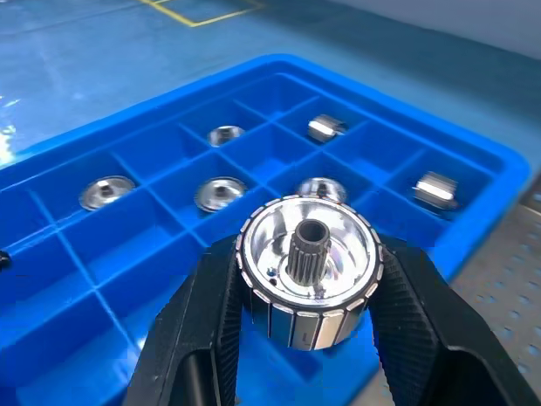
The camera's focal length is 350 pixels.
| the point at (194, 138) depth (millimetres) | 254 |
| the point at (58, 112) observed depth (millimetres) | 361 |
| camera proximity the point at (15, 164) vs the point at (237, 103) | point at (15, 164) |
